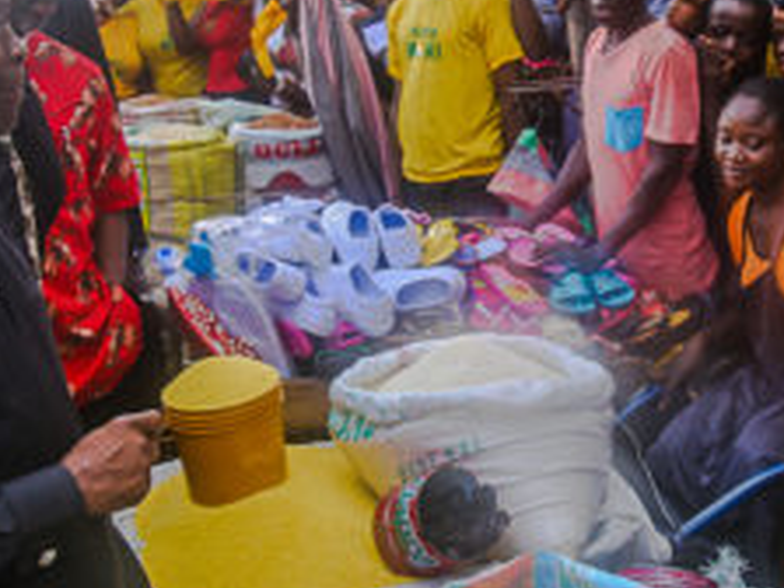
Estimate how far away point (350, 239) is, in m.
3.234
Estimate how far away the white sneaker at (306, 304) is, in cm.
299.0
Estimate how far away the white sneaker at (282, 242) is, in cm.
311.3
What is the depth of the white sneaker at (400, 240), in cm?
324.6
